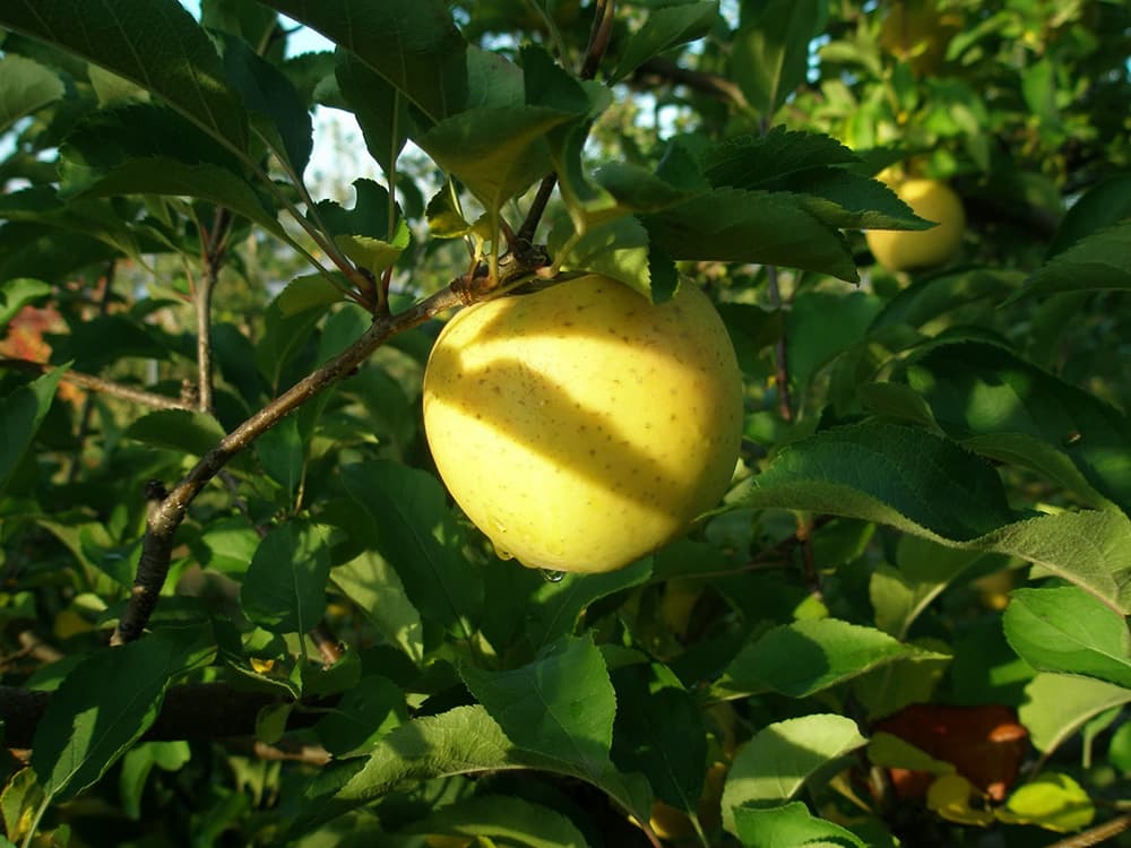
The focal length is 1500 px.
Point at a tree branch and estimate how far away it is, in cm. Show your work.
Position in the image: (257, 427)
Opposite edges: (111, 638), (521, 268)
Size in pixels = √((521 − 111)² + (638 − 268)²) = 552 px
Real size ≈ 14.4 cm
Distance = focal length × real size ÷ size in pixels = 1500 × 14.4 ÷ 552 = 39.1 cm
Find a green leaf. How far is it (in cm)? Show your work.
Position in the image: (443, 760)
Opposite edges: (311, 801), (637, 787)
Size in pixels = √((637 − 311)² + (801 − 787)²) = 326 px
Real size ≈ 8.6 cm
Distance = focal length × real size ÷ size in pixels = 1500 × 8.6 ÷ 326 = 39.6 cm
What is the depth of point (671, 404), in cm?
38.8
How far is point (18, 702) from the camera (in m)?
0.428
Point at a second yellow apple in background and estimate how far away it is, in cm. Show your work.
Position in the image: (921, 240)
Opposite edges: (886, 267), (953, 192)
Size in pixels = √((953 − 886)² + (267 − 192)²) = 101 px
Real size ≈ 6.6 cm
Distance = focal length × real size ÷ size in pixels = 1500 × 6.6 ÷ 101 = 98.0 cm
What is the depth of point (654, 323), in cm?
39.0
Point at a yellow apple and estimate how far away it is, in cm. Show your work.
Position in the image: (585, 420)
Opposite edges: (426, 435), (741, 404)
Size in pixels = √((741 − 426)² + (435 − 404)²) = 317 px
Real size ≈ 8.3 cm
Distance = focal length × real size ÷ size in pixels = 1500 × 8.3 ÷ 317 = 39.3 cm
